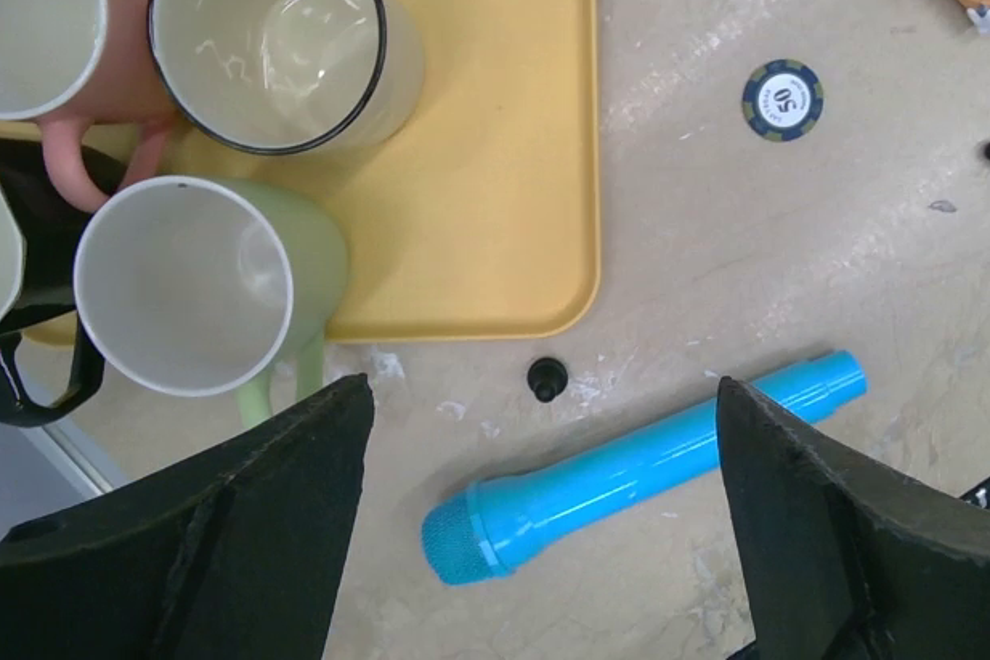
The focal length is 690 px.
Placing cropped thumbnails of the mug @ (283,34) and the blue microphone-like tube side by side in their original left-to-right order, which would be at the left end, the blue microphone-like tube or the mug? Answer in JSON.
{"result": "the mug"}
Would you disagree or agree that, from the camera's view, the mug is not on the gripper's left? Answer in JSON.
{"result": "disagree"}
